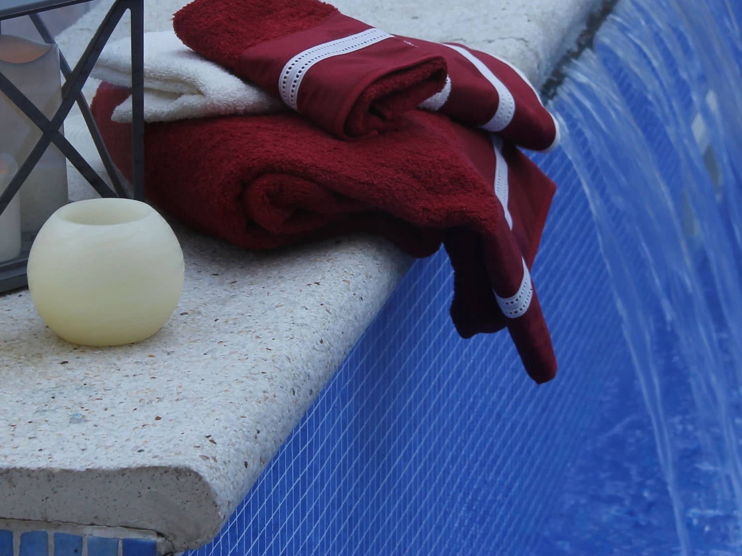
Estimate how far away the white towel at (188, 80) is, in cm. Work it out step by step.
Opposite edges: (92, 72), (283, 109)
True span ≈ 15.0 cm
Span in pixels = √((283 − 92)² + (109 − 72)²) = 195 px
Focal length ≈ 4390 px
Depth = focal length × true span ÷ span in pixels = 4390 × 15.0 ÷ 195 = 337.7 cm
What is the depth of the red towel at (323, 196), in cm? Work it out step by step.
Opposite edges: (145, 126), (540, 301)
True span ≈ 32.6 cm
Span in pixels = √((540 − 145)² + (301 − 126)²) = 432 px
Depth = focal length × true span ÷ span in pixels = 4390 × 32.6 ÷ 432 = 331.3 cm
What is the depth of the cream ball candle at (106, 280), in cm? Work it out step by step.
Opposite edges: (27, 269), (185, 269)
True span ≈ 11.2 cm
Span in pixels = 185 − 27 = 158 px
Depth = focal length × true span ÷ span in pixels = 4390 × 11.2 ÷ 158 = 311.2 cm
